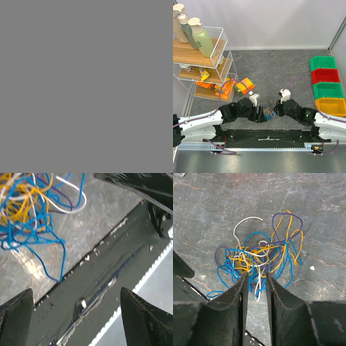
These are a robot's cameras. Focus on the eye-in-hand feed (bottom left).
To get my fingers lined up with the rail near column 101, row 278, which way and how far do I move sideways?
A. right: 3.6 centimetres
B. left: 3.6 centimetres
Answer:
A. right: 3.6 centimetres
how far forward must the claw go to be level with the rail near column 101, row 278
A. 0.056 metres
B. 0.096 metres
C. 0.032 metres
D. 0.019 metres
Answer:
B. 0.096 metres
